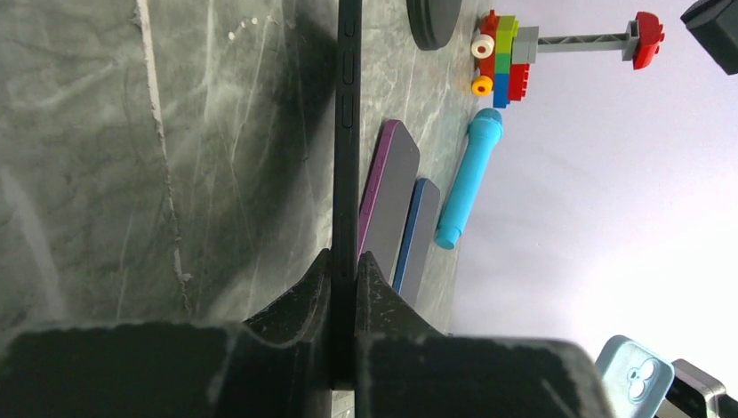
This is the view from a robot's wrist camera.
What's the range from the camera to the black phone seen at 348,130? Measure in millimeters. 124 millimeters or so.
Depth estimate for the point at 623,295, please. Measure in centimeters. Depth: 65.8 centimeters.
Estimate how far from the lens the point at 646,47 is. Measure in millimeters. Close to 424 millimeters.
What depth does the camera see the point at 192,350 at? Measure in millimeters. Roughly 33 millimeters from the viewpoint.
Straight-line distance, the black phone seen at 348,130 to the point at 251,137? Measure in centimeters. It comes to 4.0 centimeters.
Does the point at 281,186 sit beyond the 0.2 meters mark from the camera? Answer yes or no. no
